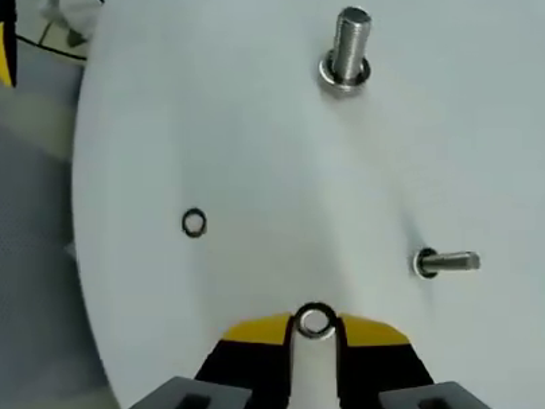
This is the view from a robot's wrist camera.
Can you tell how far the held washer located at (316, 320) is from the camera? (Unit: inches)
=> Looks like 4.8 inches.
Going by depth from the camera, is the large bolt located at (343, 47) the nearer one relative to pixel (224, 0)?
=> Yes
Which of pixel (236, 210) or the small bolt located at (443, 263) is the shorter distance from the camera?
=> The small bolt located at (443, 263).
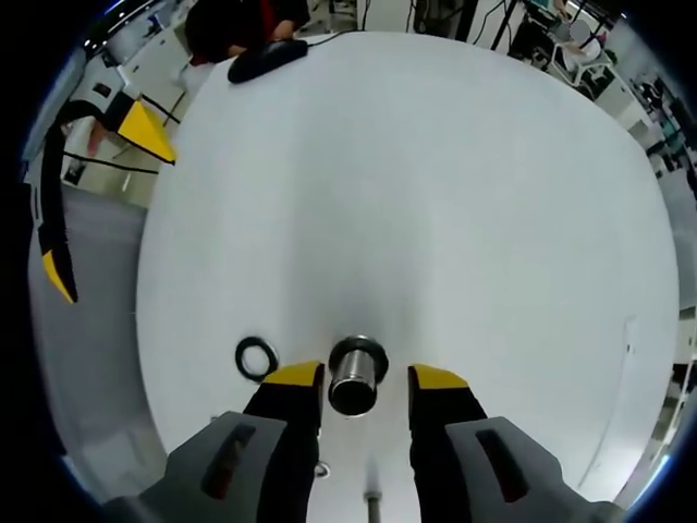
Can you tell how far the large bolt located at (358, 361) is from the camera? (Unit: inches)
=> Looks like 4.1 inches.
Which of pixel (261, 331) or pixel (188, 159) is the shorter distance from the camera?
=> Pixel (261, 331).
